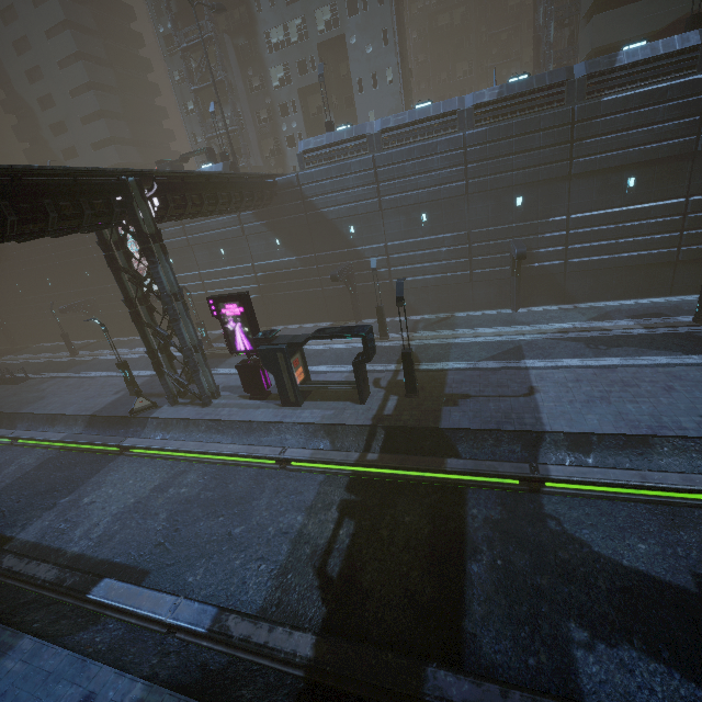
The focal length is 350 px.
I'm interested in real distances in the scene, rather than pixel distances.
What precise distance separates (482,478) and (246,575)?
28.4ft

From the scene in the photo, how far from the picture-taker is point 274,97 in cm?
3766

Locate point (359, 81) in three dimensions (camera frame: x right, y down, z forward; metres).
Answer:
(0.82, -26.76, 34.88)

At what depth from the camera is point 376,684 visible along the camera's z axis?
754 cm

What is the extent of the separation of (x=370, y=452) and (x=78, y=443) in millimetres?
17809

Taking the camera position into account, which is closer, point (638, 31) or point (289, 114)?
point (638, 31)

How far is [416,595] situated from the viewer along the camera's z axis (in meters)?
9.77

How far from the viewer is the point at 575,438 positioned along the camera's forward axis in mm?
12953

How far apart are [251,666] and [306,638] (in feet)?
5.57

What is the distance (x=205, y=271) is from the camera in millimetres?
32531

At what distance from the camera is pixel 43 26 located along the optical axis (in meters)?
42.0

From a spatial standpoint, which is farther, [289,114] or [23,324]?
[23,324]

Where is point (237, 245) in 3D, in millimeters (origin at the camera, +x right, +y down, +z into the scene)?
(-9905, -9235, 30625)

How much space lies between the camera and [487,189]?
23.1 metres

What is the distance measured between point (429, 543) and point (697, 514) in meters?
7.90

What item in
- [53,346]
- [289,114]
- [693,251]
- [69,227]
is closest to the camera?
[69,227]

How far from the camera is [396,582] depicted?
10172 millimetres

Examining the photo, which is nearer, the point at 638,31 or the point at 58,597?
the point at 58,597

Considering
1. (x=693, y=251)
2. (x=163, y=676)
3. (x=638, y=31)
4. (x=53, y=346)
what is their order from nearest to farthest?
(x=163, y=676) → (x=693, y=251) → (x=638, y=31) → (x=53, y=346)

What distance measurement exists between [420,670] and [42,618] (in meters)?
11.6

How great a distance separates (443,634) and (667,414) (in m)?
11.3

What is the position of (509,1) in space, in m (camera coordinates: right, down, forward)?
(21.20, -46.72, 46.94)

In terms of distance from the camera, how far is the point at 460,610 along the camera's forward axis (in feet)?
30.2
